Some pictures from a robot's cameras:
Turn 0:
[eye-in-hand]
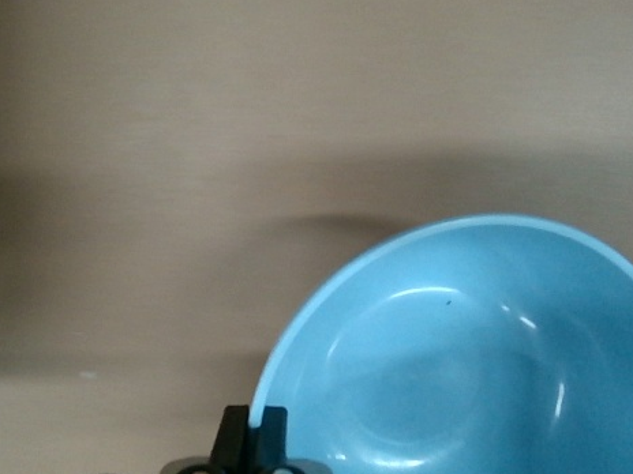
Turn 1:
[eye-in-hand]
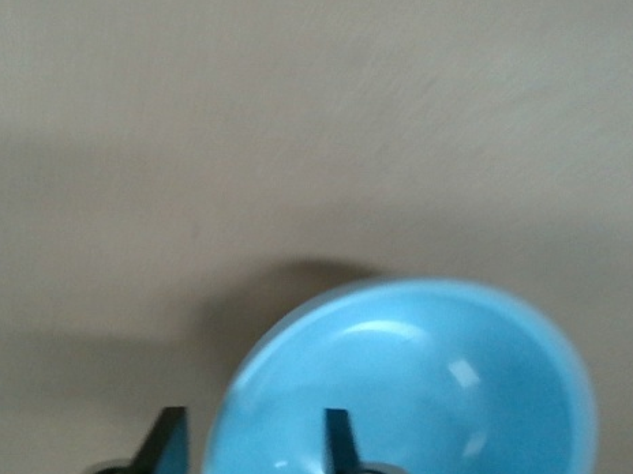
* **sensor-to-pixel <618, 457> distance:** 25.6 centimetres
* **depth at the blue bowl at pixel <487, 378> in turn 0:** 18.9 centimetres
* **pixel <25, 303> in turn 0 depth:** 20.9 centimetres
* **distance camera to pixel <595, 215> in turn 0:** 21.1 centimetres
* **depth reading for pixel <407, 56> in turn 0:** 20.1 centimetres
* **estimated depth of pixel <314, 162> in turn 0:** 20.5 centimetres
